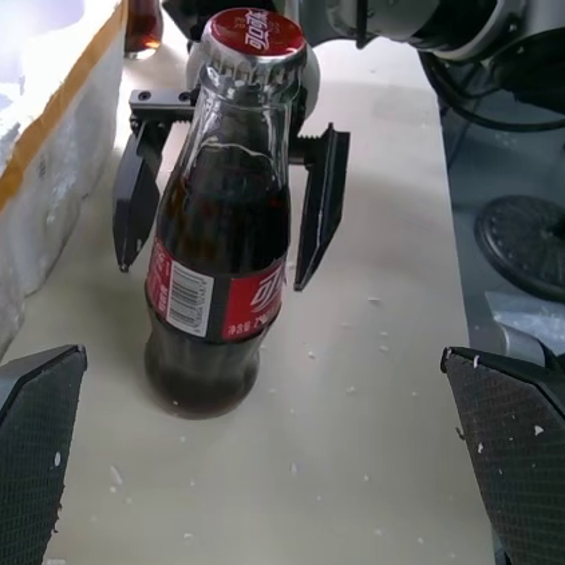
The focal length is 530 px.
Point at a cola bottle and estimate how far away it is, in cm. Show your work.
Pixel: (214, 281)
Opposite edges: (161, 202), (289, 224)
Apparent size = sqrt((289 - 161)^2 + (224 - 202)^2) = 130 px
True size ≈ 4.4 cm
Distance = focal length * true size / apparent size = 530 * 4.4 / 130 = 17.9 cm
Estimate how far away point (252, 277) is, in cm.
17.9
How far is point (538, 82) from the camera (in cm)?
31.6
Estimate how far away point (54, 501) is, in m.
0.08
